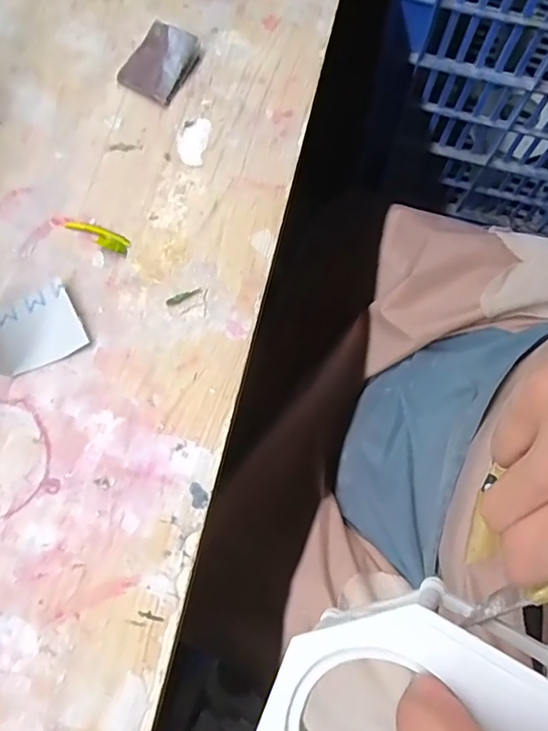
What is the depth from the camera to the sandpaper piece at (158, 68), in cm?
34.9
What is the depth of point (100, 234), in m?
0.322
